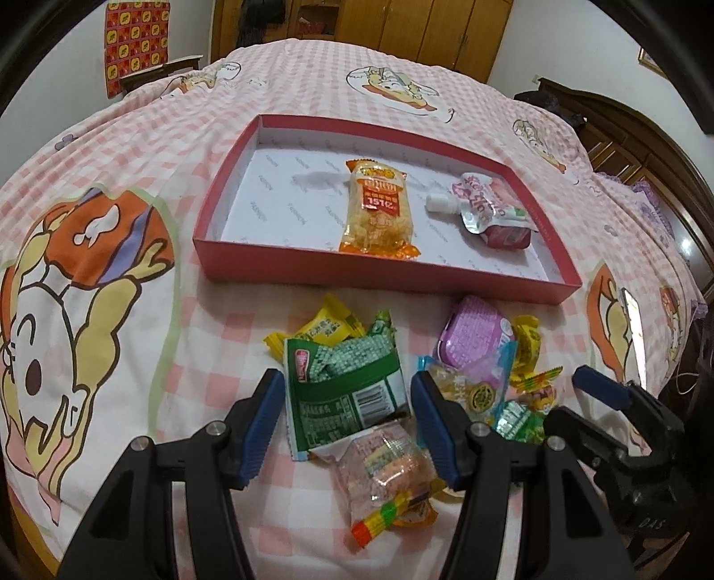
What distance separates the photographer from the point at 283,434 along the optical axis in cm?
11.7

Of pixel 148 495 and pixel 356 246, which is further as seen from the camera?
pixel 356 246

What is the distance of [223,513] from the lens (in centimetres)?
4.4

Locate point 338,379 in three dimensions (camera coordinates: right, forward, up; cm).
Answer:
(-0.3, 10.7, -3.0)

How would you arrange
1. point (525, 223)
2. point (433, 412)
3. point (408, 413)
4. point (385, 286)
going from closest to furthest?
point (433, 412), point (408, 413), point (385, 286), point (525, 223)

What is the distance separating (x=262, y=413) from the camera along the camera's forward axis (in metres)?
0.087

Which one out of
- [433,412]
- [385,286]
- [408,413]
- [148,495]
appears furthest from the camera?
[385,286]

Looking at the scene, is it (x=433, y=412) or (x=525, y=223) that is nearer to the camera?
(x=433, y=412)

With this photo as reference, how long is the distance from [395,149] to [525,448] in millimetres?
266

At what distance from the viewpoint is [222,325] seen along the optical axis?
134mm

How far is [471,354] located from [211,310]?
144 mm

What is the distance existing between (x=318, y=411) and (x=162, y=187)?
0.188 meters

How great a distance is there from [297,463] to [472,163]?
312 millimetres

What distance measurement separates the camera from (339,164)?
0.218 m

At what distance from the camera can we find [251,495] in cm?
9.6

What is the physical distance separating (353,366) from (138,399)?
0.364 feet

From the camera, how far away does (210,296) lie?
0.455 feet

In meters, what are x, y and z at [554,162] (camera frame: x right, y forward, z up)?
(0.701, 0.624, 0.481)

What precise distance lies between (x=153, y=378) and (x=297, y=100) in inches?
17.06

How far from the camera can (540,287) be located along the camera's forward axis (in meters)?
0.158

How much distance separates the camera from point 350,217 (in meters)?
0.165

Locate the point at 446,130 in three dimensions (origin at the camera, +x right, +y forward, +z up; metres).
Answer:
(0.193, 0.416, 0.334)

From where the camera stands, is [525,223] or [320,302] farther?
[525,223]
